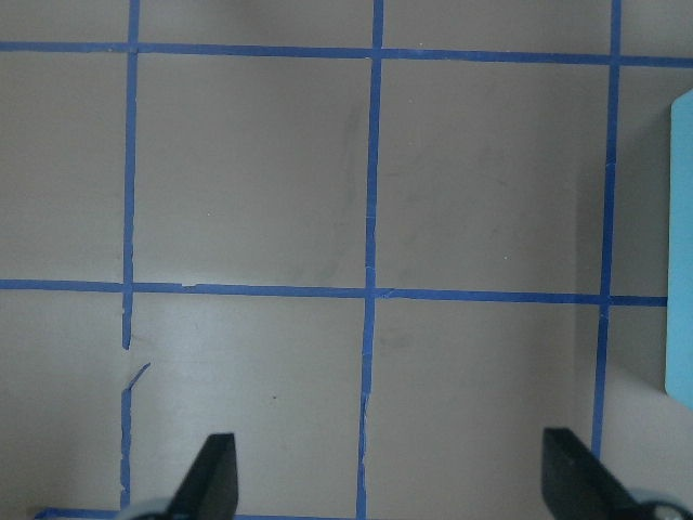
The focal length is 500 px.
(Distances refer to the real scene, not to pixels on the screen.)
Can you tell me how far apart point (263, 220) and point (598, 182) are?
0.34 m

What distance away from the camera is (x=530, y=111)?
502mm

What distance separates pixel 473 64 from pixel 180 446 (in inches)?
19.25

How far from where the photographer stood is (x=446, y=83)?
502 millimetres

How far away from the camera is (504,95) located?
502 mm

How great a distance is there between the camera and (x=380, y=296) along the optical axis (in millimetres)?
511

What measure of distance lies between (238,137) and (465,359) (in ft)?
1.05

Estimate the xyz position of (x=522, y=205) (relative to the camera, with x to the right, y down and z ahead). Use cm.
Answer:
(17.4, -5.5, 50.6)

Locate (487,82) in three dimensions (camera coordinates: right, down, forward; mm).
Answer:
(138, -176, 502)

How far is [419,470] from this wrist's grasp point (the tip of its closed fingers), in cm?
39.6

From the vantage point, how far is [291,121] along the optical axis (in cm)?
50.4

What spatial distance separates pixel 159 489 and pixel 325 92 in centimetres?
44.0

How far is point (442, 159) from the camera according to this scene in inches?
19.88

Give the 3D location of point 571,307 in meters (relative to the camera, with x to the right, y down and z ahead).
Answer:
(0.225, 0.048, 0.509)

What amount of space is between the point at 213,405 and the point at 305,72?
0.35 meters

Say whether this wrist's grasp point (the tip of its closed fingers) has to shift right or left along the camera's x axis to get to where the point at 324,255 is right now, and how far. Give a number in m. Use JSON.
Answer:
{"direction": "left", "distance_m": 0.037}

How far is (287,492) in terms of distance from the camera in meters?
0.52

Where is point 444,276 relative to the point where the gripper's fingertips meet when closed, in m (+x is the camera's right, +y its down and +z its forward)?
(0.085, -0.041, 0.349)

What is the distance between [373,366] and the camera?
0.51 m

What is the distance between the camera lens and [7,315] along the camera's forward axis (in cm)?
51.5

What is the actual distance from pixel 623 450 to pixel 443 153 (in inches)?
13.99

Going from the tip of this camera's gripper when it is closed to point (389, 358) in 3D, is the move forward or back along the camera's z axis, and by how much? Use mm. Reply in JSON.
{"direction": "forward", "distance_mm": 353}
